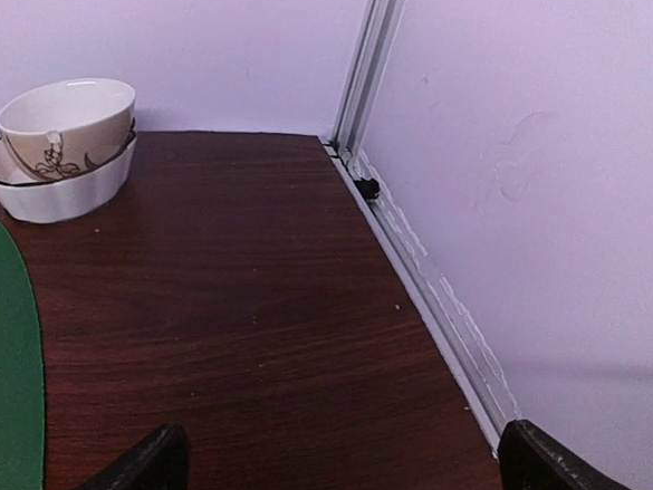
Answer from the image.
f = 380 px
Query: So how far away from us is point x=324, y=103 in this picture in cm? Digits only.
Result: 44
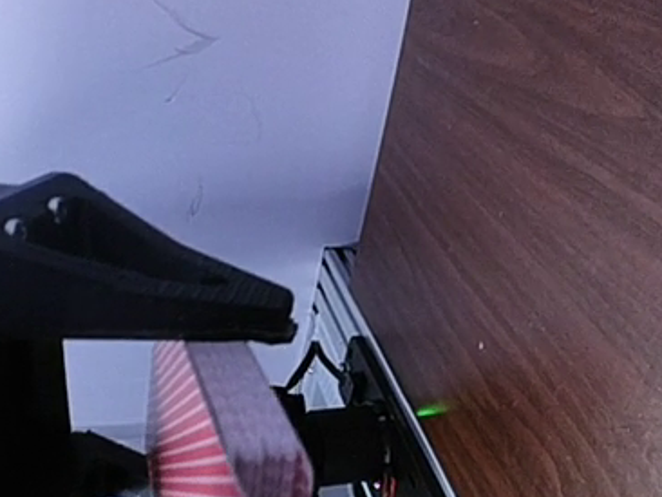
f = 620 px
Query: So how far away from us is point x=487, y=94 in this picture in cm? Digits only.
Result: 36
